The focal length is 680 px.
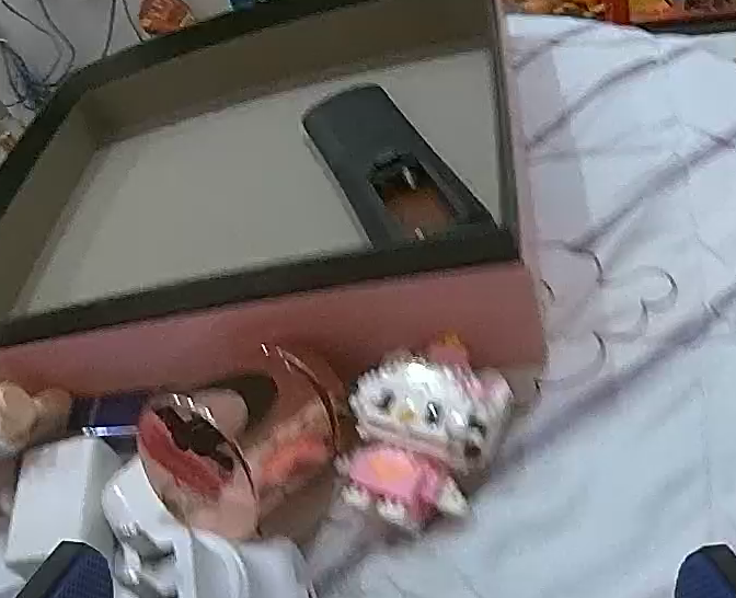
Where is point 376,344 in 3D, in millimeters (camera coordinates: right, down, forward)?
(3, 15, 219)

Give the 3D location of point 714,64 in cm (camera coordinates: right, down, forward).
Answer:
(17.2, -12.2, 29.4)

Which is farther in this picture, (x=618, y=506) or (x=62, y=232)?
(x=62, y=232)

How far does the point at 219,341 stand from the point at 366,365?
0.051 meters

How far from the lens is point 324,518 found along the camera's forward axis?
204 millimetres

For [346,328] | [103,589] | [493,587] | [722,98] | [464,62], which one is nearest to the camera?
[103,589]

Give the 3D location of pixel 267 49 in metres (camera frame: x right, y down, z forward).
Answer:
(-0.061, -0.152, 0.389)

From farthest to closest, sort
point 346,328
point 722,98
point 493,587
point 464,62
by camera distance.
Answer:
point 464,62 > point 722,98 > point 346,328 > point 493,587

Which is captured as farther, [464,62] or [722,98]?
[464,62]

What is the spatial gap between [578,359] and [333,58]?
25.5 cm

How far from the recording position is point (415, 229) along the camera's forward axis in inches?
10.08

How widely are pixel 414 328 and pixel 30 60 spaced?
4.508 ft

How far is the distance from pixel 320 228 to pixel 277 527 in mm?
141

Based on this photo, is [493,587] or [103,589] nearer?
[103,589]

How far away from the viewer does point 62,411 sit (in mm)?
254

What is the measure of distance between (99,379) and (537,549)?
6.99 inches

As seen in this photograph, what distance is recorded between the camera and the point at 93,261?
343 mm

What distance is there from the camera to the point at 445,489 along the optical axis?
0.186 meters

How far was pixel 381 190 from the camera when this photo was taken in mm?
280

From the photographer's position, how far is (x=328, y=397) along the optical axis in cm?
20.6

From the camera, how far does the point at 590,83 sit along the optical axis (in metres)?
0.309

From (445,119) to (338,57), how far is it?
0.099 m

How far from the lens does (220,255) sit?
0.306 metres
